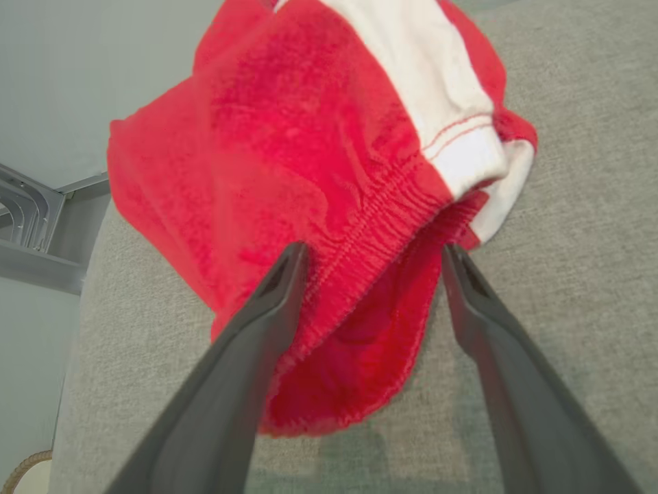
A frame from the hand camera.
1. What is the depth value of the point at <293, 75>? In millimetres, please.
about 105 mm
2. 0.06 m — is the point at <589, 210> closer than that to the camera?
no
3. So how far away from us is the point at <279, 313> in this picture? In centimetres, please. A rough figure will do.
about 8 cm
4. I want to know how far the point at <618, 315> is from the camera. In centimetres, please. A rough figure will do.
about 9 cm
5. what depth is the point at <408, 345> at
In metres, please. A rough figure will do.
about 0.11 m
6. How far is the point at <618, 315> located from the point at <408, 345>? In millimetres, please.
about 66 mm
